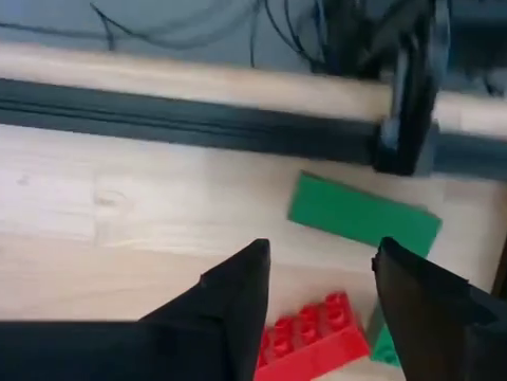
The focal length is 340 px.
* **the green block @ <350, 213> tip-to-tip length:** 7.2 centimetres.
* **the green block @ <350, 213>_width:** 2.3 centimetres.
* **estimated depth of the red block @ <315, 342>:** 16.5 centimetres.
